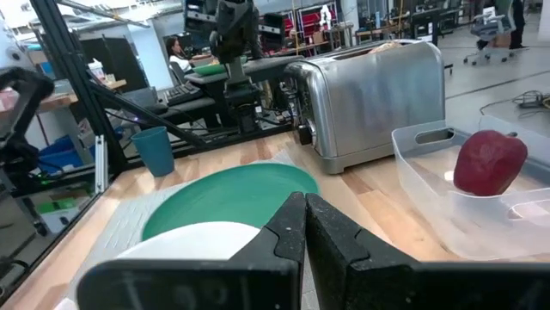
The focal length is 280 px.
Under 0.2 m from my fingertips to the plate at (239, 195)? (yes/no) No.
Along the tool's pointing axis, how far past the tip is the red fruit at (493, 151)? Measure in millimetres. Approximately 215 mm.
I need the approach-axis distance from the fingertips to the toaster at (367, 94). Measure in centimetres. Around 37.1 cm to go.
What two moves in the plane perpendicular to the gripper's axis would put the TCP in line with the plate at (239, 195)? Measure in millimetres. The alignment correction needed for the plate at (239, 195) in the tool frame is 81 mm to the left and 175 mm down.
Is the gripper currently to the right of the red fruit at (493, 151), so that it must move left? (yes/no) No.
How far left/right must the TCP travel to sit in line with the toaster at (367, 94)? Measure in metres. Around 0.133 m to the right.
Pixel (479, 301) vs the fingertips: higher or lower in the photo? Pixel (479, 301) is lower in the photo.
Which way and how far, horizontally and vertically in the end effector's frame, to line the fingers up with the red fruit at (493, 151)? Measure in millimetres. You'd move 243 mm to the right and 53 mm down.
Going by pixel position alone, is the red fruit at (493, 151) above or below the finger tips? The red fruit at (493, 151) appears above the finger tips in the image.
